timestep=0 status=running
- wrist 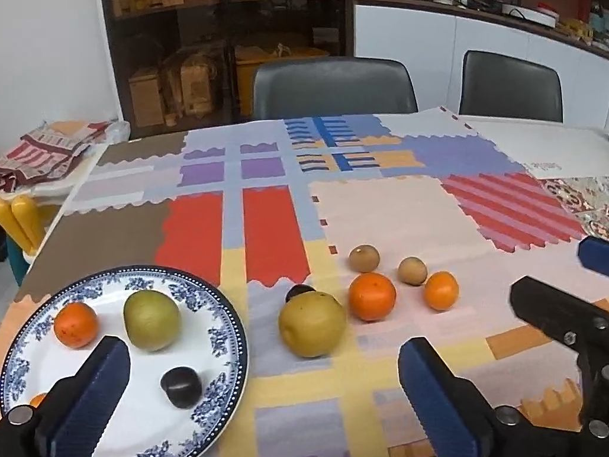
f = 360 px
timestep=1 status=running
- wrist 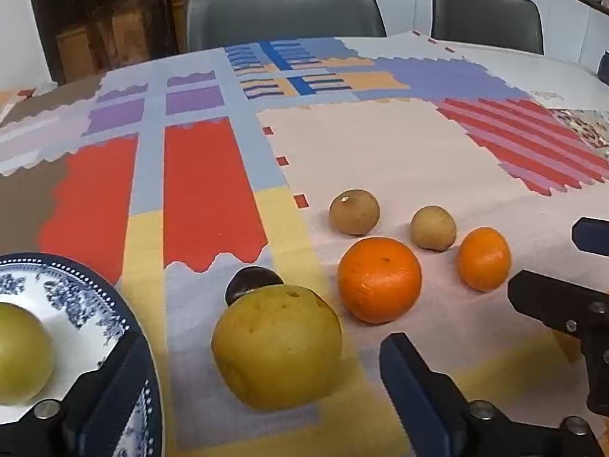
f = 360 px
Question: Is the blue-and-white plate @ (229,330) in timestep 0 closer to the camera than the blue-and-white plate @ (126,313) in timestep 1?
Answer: No.

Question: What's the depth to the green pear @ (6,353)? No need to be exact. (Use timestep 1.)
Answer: 116 mm.

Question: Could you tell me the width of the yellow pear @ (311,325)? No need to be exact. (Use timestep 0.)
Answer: 49 mm.

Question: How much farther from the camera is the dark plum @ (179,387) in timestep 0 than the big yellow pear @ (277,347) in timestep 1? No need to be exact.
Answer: 110 mm.

